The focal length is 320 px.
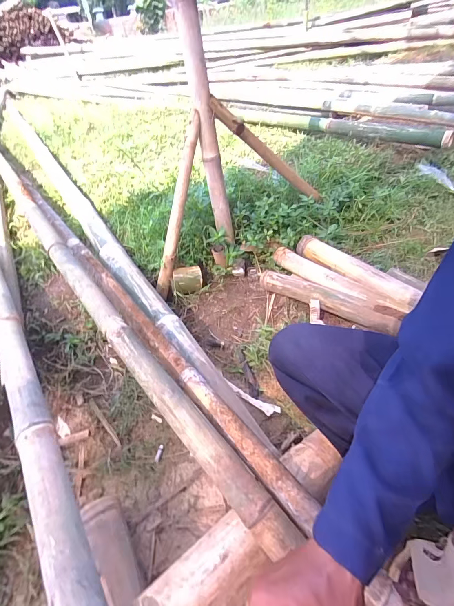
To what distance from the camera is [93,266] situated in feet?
3.06

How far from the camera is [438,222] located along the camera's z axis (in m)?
1.12

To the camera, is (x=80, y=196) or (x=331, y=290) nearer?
(x=331, y=290)

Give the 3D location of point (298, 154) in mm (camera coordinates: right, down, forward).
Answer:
(345, -718, 1427)

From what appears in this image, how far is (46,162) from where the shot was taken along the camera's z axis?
5.565 feet

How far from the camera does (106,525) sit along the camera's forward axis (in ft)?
1.94

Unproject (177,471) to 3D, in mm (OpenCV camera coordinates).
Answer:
(-101, 338, 712)

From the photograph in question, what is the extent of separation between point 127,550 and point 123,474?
15.4cm

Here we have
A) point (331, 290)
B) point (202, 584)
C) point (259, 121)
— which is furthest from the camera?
point (259, 121)

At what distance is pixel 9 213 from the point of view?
1.40 meters

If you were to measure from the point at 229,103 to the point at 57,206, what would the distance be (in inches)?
53.27

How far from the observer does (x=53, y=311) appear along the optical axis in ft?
3.33

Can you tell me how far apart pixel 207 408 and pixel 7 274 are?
0.86 metres

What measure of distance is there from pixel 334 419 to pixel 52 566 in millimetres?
427

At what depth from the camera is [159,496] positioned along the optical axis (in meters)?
0.68

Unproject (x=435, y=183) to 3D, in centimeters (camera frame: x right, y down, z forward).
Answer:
(86.6, -50.4, 124.9)

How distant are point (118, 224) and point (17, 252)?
397 millimetres

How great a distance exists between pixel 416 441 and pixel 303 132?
1697 mm

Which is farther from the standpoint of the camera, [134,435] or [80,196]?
[80,196]

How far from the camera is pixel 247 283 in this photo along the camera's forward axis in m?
1.07

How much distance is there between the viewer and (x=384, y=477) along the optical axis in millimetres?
315

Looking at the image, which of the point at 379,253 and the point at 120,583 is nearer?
the point at 120,583

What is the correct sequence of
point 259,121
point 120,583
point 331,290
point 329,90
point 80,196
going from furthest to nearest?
point 329,90, point 259,121, point 80,196, point 331,290, point 120,583
